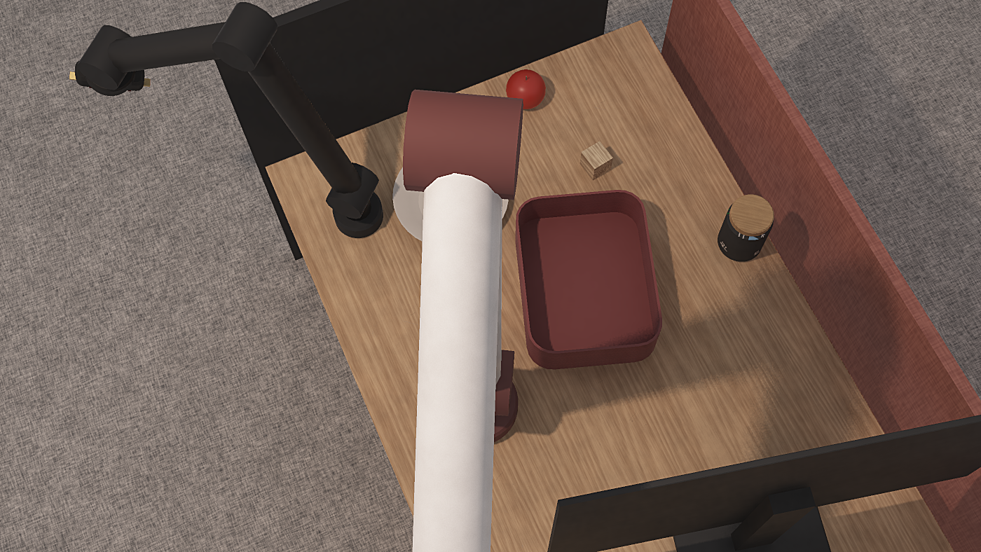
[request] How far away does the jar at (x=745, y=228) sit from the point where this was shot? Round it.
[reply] 1.8 metres
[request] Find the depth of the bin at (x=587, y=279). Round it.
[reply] 1.9 metres
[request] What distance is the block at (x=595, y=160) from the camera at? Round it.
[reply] 2.0 metres
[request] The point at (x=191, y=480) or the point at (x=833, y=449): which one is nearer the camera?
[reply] The point at (x=833, y=449)
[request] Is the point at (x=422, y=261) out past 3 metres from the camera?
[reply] No
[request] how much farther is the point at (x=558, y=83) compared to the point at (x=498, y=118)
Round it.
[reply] 1.0 metres
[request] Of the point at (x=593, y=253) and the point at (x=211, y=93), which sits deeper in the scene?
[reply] The point at (x=211, y=93)
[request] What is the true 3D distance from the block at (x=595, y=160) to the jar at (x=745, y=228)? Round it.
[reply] 0.3 metres
